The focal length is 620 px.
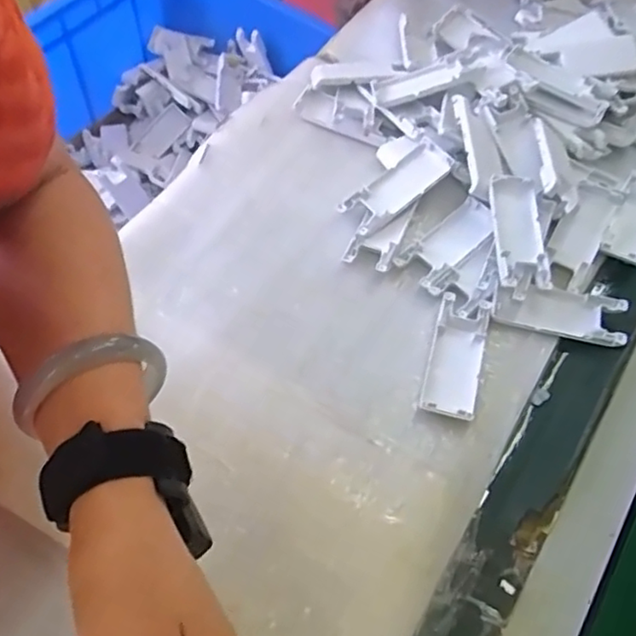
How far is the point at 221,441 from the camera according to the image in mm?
438

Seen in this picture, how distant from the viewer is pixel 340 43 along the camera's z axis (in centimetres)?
68.9

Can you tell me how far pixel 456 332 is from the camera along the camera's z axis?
49.5cm

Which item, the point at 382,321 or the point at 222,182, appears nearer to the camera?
the point at 382,321

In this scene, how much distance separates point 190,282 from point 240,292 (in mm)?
41

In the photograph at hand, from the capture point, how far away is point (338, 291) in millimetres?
513

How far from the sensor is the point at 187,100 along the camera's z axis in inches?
34.79

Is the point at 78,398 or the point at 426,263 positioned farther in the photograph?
the point at 426,263

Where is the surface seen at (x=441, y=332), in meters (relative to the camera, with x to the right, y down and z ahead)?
(0.098, 0.011, 0.496)

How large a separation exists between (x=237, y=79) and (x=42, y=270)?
651 millimetres

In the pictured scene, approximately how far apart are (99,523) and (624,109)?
0.60 m

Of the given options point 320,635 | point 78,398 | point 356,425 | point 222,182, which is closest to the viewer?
point 78,398

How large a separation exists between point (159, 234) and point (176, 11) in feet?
1.79

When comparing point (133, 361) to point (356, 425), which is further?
point (356, 425)

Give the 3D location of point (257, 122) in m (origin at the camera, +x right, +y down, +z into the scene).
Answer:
(-0.059, -0.191, 0.610)

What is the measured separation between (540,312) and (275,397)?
23.0cm

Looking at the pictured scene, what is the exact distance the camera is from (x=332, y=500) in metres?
0.42

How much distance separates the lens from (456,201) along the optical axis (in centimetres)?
56.9

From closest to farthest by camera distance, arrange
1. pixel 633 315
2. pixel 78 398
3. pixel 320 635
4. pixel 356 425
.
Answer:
pixel 78 398 < pixel 320 635 < pixel 356 425 < pixel 633 315

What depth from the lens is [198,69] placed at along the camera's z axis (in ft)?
2.98

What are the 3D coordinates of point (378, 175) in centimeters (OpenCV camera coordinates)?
(5.5, -13.0, 57.0)

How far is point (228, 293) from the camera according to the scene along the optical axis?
0.50 meters

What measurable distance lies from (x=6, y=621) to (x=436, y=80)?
0.55 meters
